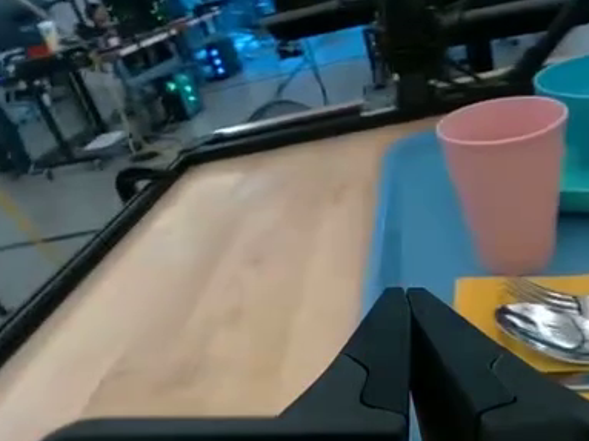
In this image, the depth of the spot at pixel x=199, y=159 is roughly 0.781 metres.
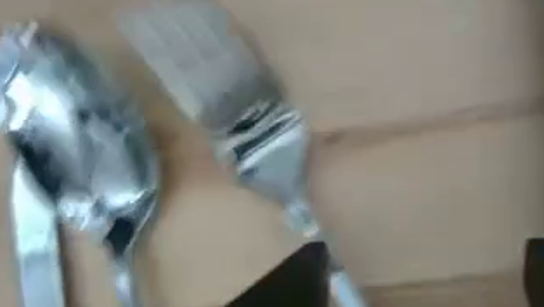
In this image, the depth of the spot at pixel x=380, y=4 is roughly 0.160 metres.
